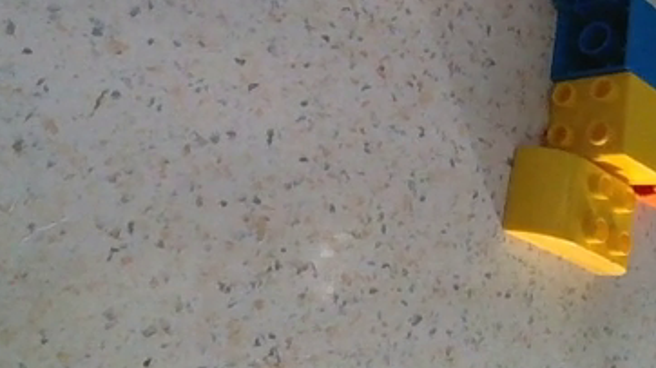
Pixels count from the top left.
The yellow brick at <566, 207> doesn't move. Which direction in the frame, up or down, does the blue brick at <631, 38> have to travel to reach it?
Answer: Down.
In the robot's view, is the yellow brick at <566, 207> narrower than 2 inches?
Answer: Yep.
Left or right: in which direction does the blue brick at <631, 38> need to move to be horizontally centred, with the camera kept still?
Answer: Left.
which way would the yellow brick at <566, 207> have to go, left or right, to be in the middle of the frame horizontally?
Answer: Left.
